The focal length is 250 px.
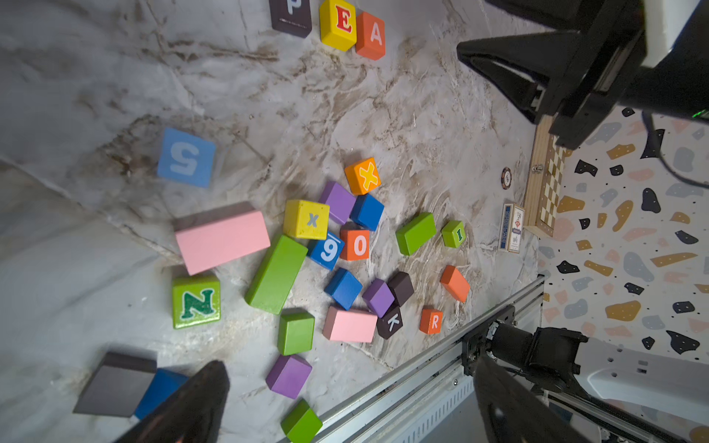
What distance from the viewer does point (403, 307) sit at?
0.34 metres

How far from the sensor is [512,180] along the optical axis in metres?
0.51

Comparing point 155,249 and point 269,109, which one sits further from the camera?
point 269,109

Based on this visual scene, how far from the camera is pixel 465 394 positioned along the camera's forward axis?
1.498ft

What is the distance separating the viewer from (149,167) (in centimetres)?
17.0

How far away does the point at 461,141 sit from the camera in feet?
1.27

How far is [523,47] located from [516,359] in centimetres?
46.8

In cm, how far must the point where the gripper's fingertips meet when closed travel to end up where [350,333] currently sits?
17.8

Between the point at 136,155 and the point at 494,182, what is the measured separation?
0.51 meters

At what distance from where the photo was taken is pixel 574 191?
24.19 inches

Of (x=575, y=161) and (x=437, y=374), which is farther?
(x=575, y=161)

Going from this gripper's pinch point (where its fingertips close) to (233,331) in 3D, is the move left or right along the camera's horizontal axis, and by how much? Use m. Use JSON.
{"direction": "left", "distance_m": 0.099}

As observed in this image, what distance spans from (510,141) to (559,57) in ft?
1.34

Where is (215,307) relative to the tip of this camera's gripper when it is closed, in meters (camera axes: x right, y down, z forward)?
(-0.100, 0.004, 0.087)

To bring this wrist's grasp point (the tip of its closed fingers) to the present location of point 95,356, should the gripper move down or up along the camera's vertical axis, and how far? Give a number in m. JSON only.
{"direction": "down", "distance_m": 0.027}

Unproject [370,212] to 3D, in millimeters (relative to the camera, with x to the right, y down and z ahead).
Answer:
(22, -16, 268)

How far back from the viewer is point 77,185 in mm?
151

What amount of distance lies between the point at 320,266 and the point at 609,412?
808 mm

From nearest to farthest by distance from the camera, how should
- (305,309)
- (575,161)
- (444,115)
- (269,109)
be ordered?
(269,109) → (305,309) → (444,115) → (575,161)

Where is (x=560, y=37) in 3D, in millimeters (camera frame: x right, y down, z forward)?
(115, -99, 137)

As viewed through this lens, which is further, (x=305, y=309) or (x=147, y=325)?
(x=305, y=309)

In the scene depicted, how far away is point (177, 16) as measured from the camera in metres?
0.17

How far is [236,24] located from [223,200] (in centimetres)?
12.9

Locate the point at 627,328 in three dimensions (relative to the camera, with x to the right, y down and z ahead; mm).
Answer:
(643, 217, 576)

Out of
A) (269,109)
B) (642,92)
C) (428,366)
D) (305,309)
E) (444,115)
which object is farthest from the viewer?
(428,366)

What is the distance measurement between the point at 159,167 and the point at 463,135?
0.39 meters

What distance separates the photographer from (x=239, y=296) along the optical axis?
0.21 meters
